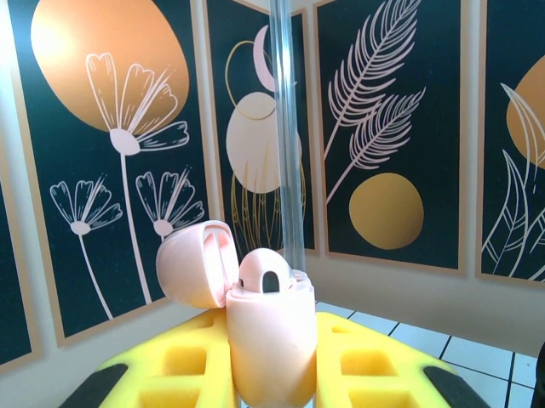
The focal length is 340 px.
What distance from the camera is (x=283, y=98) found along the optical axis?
0.879 m

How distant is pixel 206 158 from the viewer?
71.4 cm

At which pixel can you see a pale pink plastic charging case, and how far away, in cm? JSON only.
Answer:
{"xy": [271, 341], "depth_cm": 6.7}

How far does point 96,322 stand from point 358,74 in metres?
0.727

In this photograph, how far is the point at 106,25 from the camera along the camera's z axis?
1.782ft

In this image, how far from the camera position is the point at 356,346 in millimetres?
71

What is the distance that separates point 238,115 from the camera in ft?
2.568

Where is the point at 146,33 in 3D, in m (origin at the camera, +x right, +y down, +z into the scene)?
(-0.223, -0.308, 0.596)

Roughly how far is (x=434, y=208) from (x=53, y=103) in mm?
720

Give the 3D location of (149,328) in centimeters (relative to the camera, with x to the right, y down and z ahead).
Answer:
(-22.7, 22.9, 62.5)

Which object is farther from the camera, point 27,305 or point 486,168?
point 486,168

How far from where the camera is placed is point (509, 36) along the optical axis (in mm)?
582

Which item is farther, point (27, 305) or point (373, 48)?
point (373, 48)

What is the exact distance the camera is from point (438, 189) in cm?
70.0

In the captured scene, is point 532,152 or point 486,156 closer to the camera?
point 532,152

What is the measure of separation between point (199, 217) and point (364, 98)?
1.497 feet

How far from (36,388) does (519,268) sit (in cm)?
83.8

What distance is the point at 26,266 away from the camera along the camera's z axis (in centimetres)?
47.3
